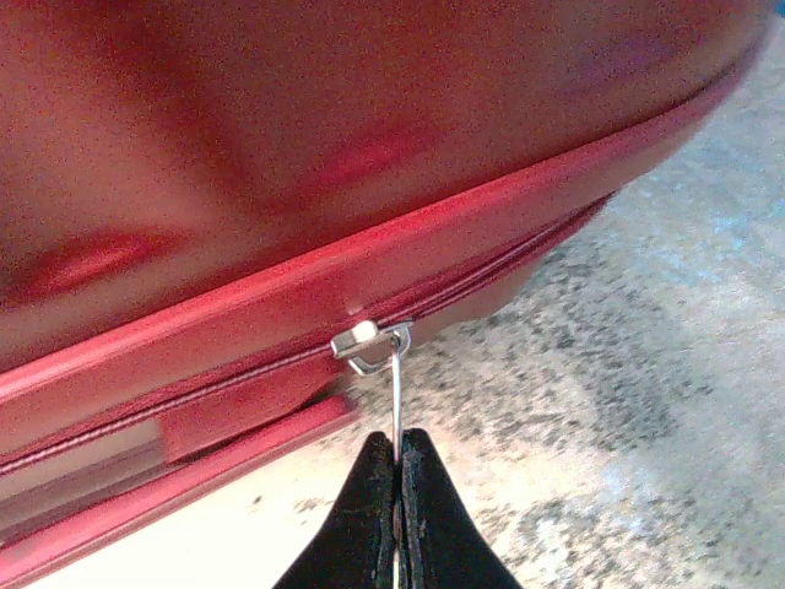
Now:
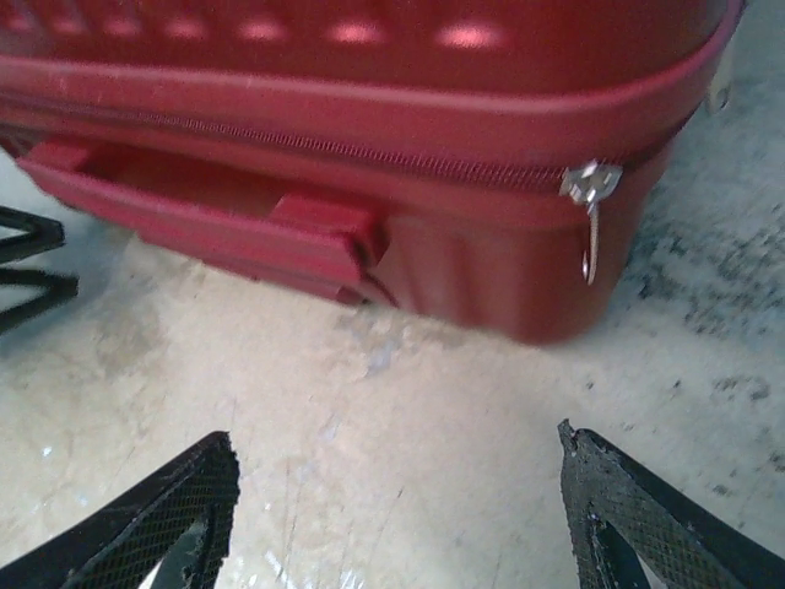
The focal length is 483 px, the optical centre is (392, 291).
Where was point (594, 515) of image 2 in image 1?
on the gripper
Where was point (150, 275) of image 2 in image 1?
out of view
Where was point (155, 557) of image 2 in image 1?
on the gripper
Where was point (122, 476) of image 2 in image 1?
out of view
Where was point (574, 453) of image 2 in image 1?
on the gripper
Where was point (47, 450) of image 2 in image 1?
out of view
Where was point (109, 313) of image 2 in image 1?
out of view
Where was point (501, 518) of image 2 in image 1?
out of view
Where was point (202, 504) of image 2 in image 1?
on the gripper
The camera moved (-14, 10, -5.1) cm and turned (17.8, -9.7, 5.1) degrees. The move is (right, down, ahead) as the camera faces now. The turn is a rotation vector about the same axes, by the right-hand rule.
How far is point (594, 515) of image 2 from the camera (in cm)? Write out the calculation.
Same point in image 1: it moves with the camera, so can't triangulate
Depth by eye ≈ 8.1 cm
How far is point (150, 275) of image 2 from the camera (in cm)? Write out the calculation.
Same point in image 1: out of view, so can't triangulate
Depth by eye ≈ 32.3 cm
